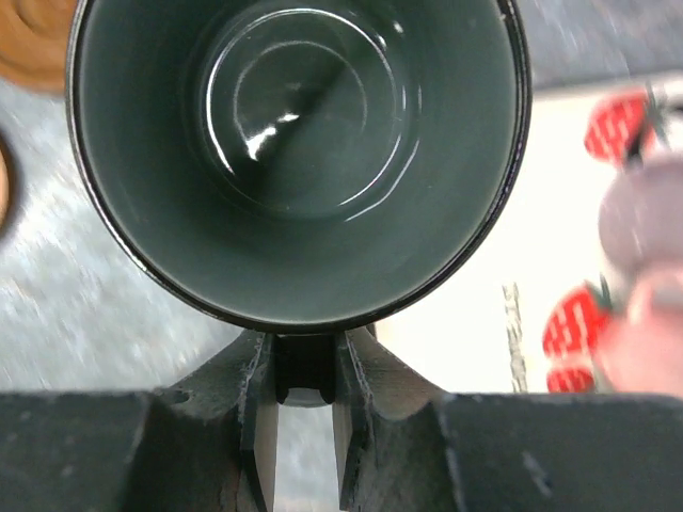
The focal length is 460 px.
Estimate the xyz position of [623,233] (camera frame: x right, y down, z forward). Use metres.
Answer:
(0.177, -0.014, 0.301)

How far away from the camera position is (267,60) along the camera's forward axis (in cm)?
12.0

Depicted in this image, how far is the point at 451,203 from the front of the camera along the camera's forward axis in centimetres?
10.5

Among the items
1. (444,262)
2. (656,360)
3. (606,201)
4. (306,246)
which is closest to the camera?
(444,262)

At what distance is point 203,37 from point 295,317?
0.072 m

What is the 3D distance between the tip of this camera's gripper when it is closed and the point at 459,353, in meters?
0.196

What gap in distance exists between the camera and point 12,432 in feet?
0.102

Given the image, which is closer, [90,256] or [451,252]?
[451,252]

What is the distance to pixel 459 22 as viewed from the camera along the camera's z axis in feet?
0.322

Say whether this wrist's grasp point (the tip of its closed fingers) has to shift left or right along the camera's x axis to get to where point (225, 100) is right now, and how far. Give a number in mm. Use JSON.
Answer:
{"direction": "left", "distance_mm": 19}

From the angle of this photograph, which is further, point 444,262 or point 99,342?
point 99,342

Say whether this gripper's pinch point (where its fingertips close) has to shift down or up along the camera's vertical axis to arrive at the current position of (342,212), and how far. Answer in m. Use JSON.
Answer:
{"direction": "up", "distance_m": 0.029}

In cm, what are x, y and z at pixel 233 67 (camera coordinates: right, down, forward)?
(-2.8, -4.9, 11.9)

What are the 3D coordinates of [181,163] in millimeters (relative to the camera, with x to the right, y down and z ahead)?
(-39, -23, 111)

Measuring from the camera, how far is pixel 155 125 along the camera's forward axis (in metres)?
0.103

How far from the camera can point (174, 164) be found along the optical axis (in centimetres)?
10.9

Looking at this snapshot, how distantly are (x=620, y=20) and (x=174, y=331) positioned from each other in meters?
0.360

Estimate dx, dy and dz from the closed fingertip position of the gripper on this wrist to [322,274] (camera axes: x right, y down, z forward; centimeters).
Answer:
(0.7, -1.3, -3.9)

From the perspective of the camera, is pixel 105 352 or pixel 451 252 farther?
pixel 105 352

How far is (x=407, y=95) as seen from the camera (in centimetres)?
12.2

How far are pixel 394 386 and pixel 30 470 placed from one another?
0.193ft

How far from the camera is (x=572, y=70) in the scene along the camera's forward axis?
1.043ft

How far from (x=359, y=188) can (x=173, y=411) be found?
0.098m

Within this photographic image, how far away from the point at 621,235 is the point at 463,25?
0.846 ft

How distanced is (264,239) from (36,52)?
239mm

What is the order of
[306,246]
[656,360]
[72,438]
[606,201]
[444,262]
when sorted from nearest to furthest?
[72,438] < [444,262] < [306,246] < [656,360] < [606,201]

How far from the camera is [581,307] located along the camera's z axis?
0.329 m
